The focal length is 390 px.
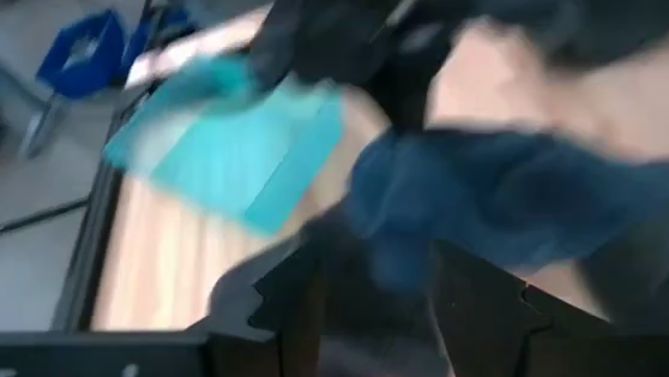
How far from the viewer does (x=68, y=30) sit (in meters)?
2.615

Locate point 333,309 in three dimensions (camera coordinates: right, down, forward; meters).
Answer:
(0.000, 0.099, 0.318)

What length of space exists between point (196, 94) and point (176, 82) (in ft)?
0.102

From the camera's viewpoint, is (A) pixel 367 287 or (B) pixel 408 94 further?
(A) pixel 367 287

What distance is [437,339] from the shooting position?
0.987 feet

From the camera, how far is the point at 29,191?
2.179 metres

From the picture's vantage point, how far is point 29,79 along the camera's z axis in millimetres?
2556

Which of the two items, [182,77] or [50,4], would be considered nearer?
[182,77]

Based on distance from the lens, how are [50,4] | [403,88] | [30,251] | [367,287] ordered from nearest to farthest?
[403,88]
[367,287]
[30,251]
[50,4]

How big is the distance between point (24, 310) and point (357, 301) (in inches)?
76.59

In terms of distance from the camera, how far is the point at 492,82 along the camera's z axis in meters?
0.444

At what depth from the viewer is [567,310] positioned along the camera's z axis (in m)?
0.063

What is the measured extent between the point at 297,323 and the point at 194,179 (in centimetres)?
46.2

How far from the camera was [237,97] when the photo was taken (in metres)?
0.569

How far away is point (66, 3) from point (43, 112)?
1.133 m

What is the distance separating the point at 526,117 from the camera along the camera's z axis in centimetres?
40.2

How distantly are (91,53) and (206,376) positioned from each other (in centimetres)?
295.1

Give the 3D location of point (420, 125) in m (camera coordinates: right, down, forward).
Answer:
(0.053, -0.039, 0.239)

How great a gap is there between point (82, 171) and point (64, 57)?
0.977 metres

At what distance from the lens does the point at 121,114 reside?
612 millimetres

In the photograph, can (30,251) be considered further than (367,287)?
Yes

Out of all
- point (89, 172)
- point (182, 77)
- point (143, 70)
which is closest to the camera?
point (182, 77)

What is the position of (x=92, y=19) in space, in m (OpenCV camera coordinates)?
(-1.609, -1.123, 2.606)
